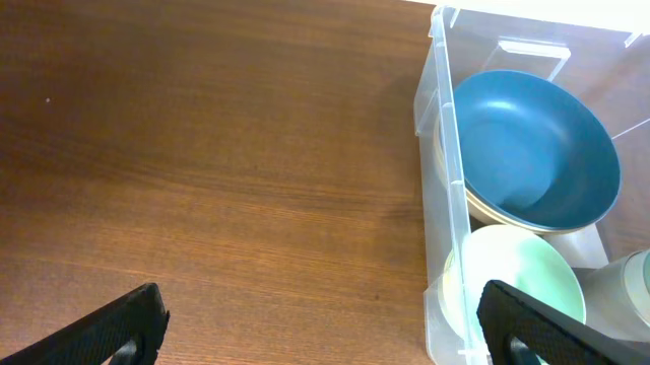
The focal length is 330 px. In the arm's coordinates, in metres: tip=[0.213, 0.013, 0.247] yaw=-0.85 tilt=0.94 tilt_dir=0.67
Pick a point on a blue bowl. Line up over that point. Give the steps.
Blue bowl: at (540, 158)
Spot straight below the gripper: (306, 339)
Offset right in the picture: about 0.290 m
Offset up in the picture: about 0.207 m
Picture right, in the arm's axes = (cos(yaw), sin(yaw)) = (cos(-0.85), sin(-0.85)) = (0.660, -0.751)
Picture up, in the arm's axes = (-sin(yaw), cos(yaw)) = (0.751, 0.660)
Move = offset right * picture right + offset up * picture up = 0.290 * (0.660, -0.751) + 0.207 * (0.751, 0.660) = (0.347, -0.081) m
Target = tip + move = (0.213, 0.013) + (0.347, -0.081) = (0.560, -0.068) m
Distance to move = sqrt(0.347^2 + (-0.081)^2) = 0.356 m
Already lined up (within 0.02 m)? 0.356 >= 0.02, so no
